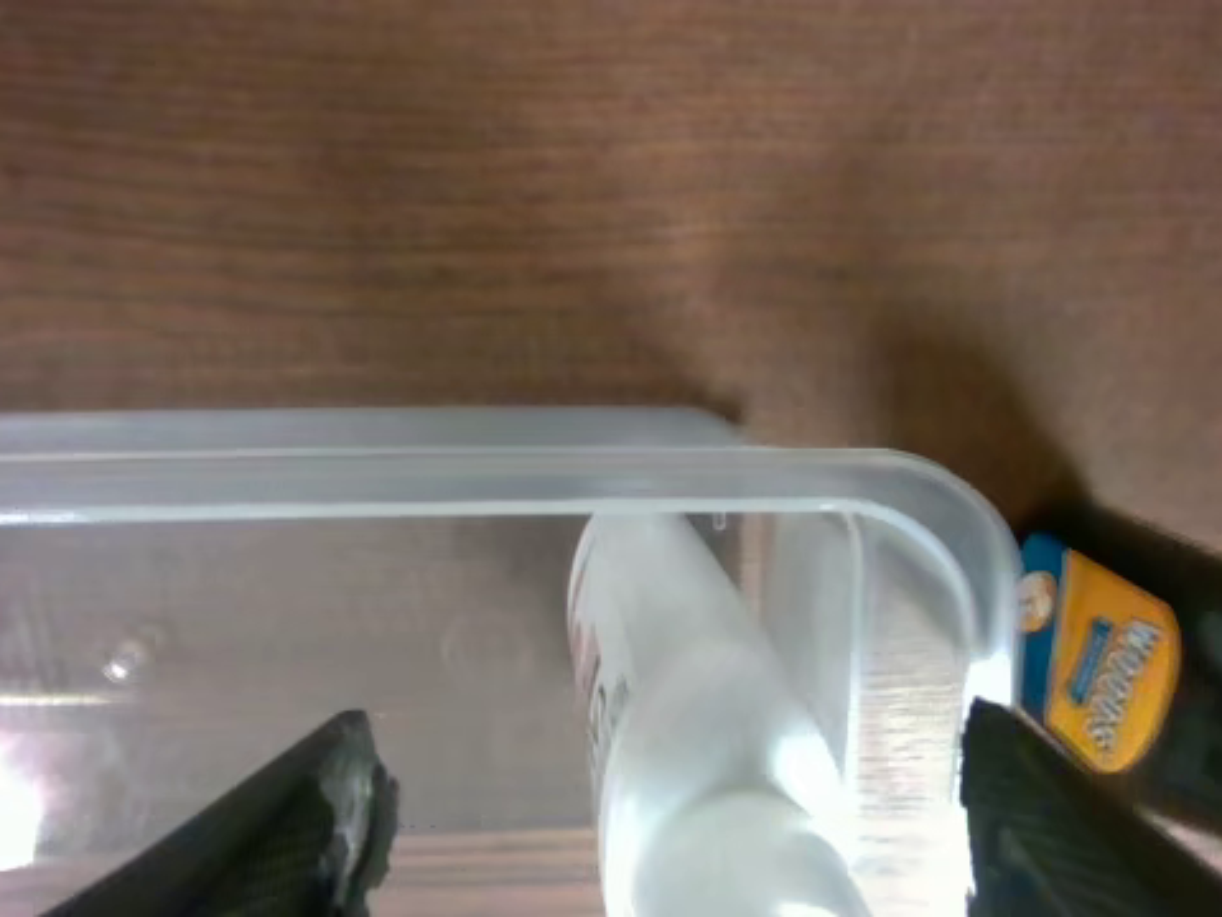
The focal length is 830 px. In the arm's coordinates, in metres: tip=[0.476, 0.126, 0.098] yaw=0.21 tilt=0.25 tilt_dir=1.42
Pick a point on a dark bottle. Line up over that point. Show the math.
Dark bottle: at (1190, 689)
Where the gripper would land: (599, 520)
Gap right in the picture: about 0.100 m
Gap up in the picture: about -0.014 m
Picture right, in the arm's axes = (cos(yaw), sin(yaw)) = (cos(0.21), sin(0.21)) = (0.978, 0.208)
Picture up, in the arm's axes = (-sin(yaw), cos(yaw)) = (-0.208, 0.978)
Move = gap right * picture right + gap up * picture up = 0.100 * (0.978, 0.208) + (-0.014) * (-0.208, 0.978) = (0.101, 0.007) m
New position = tip + move = (0.476, 0.126) + (0.101, 0.007) = (0.577, 0.133) m
Length of the move = sqrt(0.101^2 + 0.007^2) = 0.101 m
Lined up before moving (within 0.02 m)? 0.101 >= 0.02, so no
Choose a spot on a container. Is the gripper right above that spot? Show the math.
Container: at (138, 587)
Where the gripper would land: (599, 520)
Gap right in the picture: about -0.109 m
Gap up in the picture: about -0.017 m
Picture right, in the arm's axes = (cos(yaw), sin(yaw)) = (cos(0.21), sin(0.21)) = (0.978, 0.208)
Picture up, in the arm's axes = (-sin(yaw), cos(yaw)) = (-0.208, 0.978)
Move = gap right * picture right + gap up * picture up = -0.109 * (0.978, 0.208) + (-0.017) * (-0.208, 0.978) = (-0.103, -0.039) m
New position = tip + move = (0.476, 0.126) + (-0.103, -0.039) = (0.373, 0.087) m
Length of the move = sqrt((-0.103)^2 + (-0.039)^2) = 0.110 m
Lined up (within 0.02 m)? 0.110 >= 0.02, so no
